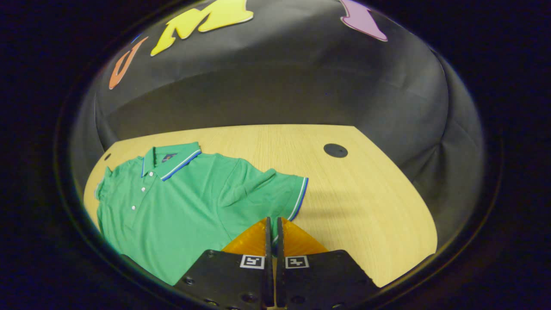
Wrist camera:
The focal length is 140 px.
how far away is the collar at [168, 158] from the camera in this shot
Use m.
approximately 0.236 meters
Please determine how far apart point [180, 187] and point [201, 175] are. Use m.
approximately 0.045 meters
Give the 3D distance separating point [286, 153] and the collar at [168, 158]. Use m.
approximately 0.260 meters
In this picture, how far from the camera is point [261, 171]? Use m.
approximately 0.219 meters
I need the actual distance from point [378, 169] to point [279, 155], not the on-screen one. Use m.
approximately 0.201 meters
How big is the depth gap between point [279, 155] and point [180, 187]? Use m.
approximately 0.081 meters
